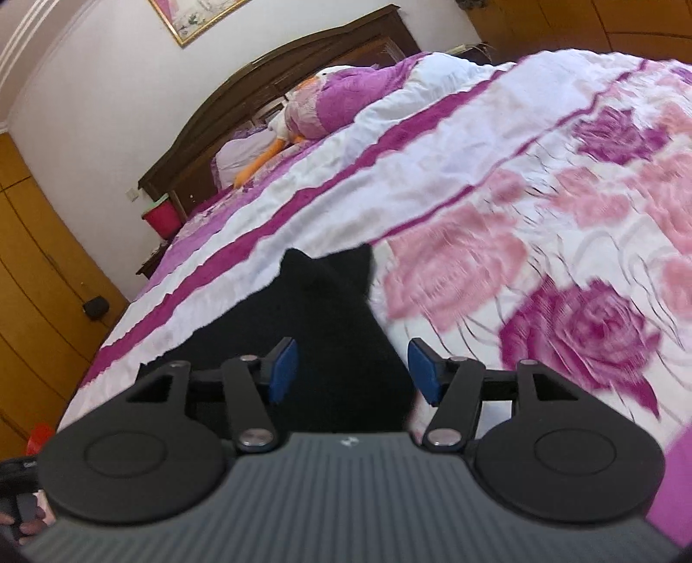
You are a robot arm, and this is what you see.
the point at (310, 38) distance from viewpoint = 1624 millimeters
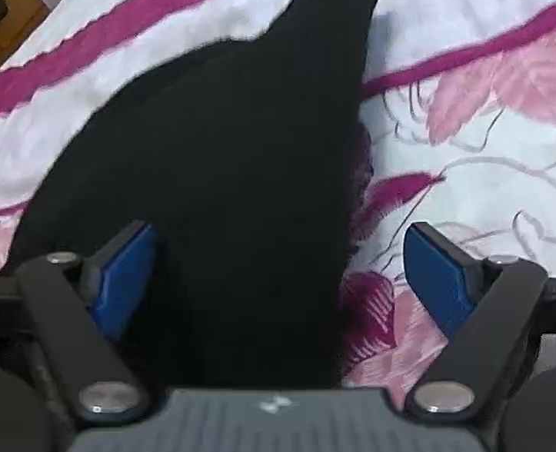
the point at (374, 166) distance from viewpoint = 210 millimeters
